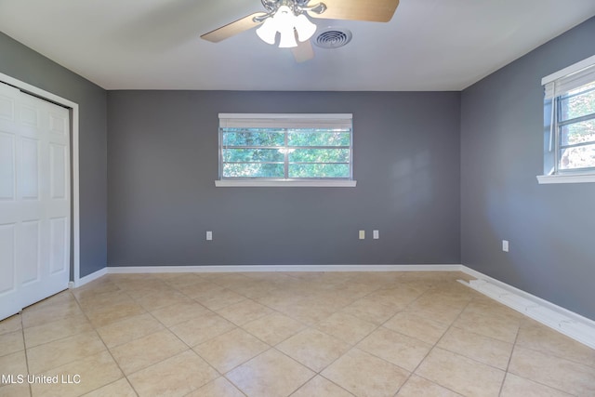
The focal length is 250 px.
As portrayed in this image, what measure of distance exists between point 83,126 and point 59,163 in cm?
53

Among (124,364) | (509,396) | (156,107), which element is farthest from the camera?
(156,107)

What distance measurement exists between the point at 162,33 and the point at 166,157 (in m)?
1.61

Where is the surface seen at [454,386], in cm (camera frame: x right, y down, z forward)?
(88, 106, 138)

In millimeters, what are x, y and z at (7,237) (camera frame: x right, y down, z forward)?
(-2552, 344, 2166)

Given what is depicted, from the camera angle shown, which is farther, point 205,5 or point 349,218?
point 349,218

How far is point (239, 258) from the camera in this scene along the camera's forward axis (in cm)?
335

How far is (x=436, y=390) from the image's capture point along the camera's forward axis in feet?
4.43

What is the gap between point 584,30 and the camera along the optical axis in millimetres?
1965

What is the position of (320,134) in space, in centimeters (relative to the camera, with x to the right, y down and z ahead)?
(31, -88, 339)

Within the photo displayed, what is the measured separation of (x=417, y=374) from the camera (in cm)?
147

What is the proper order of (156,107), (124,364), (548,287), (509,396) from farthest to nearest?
(156,107) > (548,287) > (124,364) > (509,396)

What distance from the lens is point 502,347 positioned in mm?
1737

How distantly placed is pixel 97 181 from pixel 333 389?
3.51m

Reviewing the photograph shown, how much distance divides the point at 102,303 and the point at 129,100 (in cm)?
250

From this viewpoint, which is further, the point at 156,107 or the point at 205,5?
the point at 156,107

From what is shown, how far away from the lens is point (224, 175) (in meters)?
3.39

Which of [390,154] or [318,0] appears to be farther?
[390,154]

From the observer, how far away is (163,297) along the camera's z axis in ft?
8.43

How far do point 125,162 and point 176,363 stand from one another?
2.77 m

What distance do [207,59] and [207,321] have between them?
249cm

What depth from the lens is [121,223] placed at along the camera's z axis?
3305mm

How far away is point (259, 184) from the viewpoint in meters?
3.33
